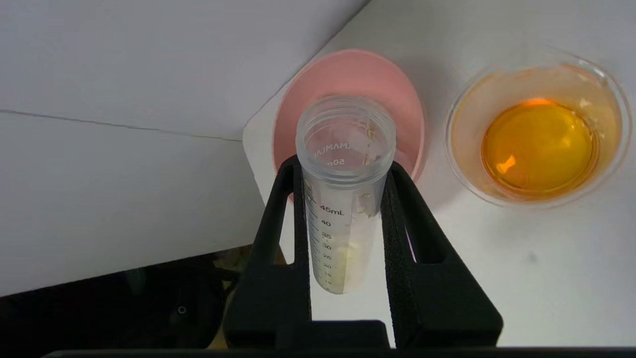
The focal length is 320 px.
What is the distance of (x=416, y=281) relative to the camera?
74 millimetres

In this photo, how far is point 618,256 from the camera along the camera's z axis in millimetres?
218

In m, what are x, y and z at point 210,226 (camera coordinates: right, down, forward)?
(-0.223, 0.107, 0.686)

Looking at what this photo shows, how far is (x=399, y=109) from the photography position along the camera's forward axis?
0.960 ft

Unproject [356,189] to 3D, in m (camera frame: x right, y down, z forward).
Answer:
(0.014, 0.004, 0.108)

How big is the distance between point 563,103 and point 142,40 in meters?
0.337

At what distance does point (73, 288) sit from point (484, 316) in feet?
3.373

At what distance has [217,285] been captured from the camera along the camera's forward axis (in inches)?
40.47

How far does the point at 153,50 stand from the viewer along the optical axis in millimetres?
283

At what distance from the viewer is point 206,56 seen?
0.314m

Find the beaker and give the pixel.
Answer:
[539,131]

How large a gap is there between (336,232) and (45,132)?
0.324m

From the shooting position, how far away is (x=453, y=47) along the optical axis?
0.931 ft

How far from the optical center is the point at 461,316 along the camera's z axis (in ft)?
0.215

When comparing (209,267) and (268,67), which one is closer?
(268,67)

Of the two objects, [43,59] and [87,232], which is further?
[87,232]

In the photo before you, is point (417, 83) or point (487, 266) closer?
point (487, 266)

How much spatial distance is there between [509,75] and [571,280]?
0.161 m
